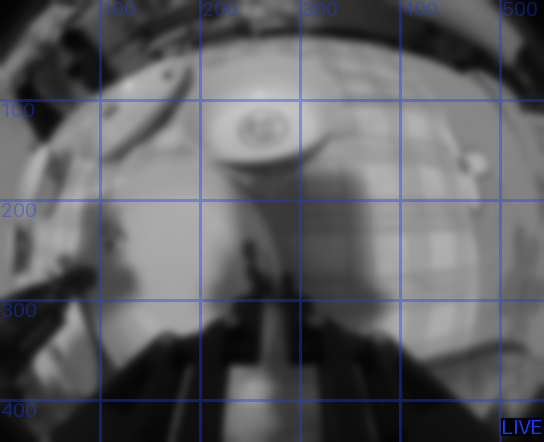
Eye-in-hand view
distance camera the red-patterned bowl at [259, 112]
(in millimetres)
around 172 mm
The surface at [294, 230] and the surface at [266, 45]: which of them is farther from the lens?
the surface at [266, 45]
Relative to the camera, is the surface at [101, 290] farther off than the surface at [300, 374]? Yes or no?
yes
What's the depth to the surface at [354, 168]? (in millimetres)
around 152 mm
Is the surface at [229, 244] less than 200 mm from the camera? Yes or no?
yes
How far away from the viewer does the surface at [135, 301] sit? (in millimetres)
around 153 mm
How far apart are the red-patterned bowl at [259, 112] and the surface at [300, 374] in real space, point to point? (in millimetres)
around 220 mm
